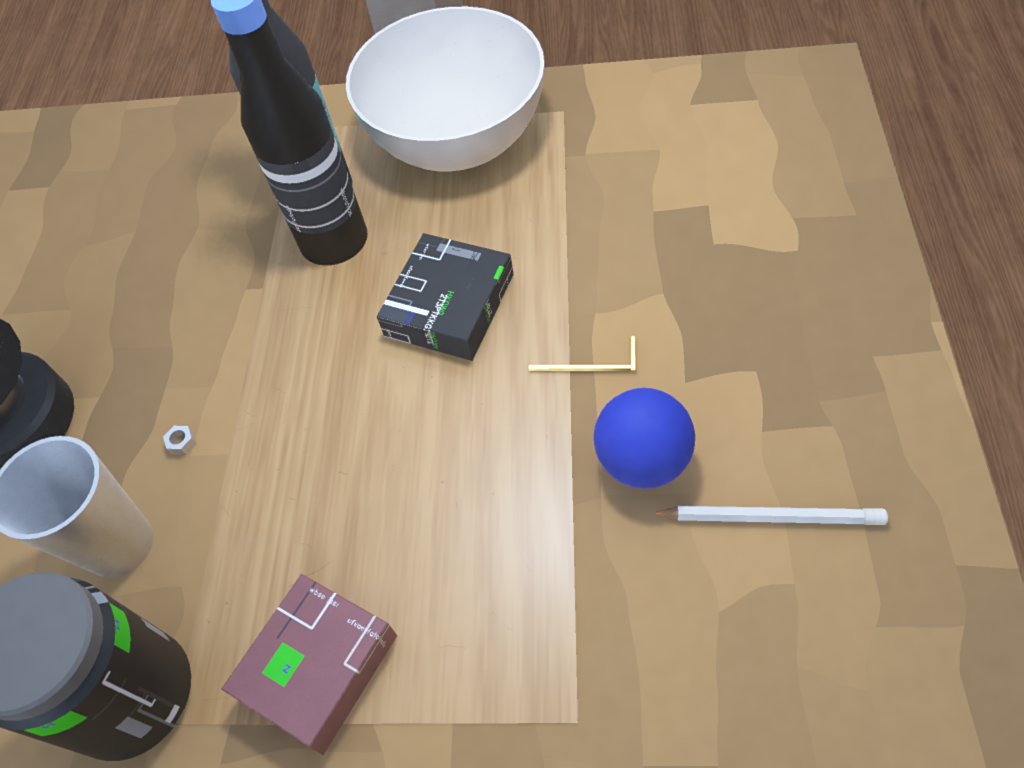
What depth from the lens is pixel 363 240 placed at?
0.742 metres

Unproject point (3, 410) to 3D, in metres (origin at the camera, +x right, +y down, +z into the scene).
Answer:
(-0.367, 0.019, 0.636)

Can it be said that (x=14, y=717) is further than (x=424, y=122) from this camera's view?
No

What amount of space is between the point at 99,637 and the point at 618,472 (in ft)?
1.032

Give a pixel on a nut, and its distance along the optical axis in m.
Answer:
(175, 436), 0.660 m

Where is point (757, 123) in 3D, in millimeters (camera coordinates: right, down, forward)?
(216, -229, 776)

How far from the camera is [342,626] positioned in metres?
0.544

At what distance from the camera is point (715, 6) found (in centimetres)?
220.9

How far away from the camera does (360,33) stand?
2.295 meters

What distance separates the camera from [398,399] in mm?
662

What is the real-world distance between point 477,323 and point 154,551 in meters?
0.280

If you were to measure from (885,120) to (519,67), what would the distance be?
1.451m

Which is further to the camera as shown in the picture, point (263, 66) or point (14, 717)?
point (263, 66)

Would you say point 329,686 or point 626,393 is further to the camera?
point 626,393

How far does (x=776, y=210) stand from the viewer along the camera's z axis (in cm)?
72.2

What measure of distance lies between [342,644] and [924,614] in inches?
14.08

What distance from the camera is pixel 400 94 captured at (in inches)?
31.78

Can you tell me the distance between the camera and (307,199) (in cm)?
67.2
